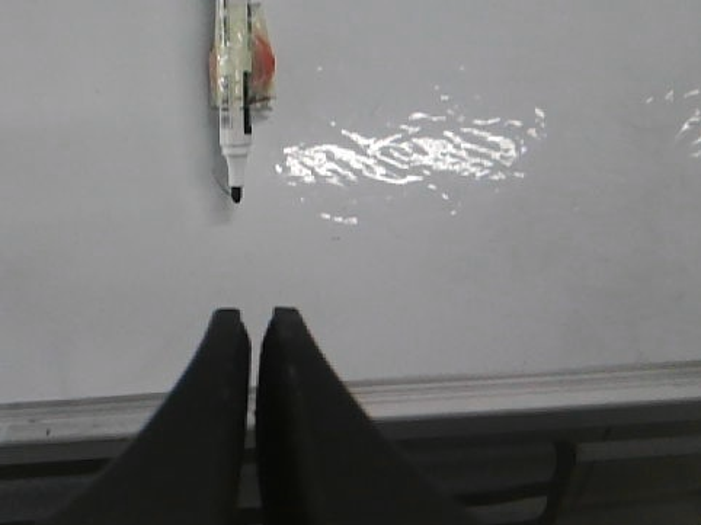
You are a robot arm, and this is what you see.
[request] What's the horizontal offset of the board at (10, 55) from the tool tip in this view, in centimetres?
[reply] 10.8 centimetres to the left
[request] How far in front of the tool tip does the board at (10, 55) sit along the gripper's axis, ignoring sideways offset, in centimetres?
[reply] 22.7 centimetres
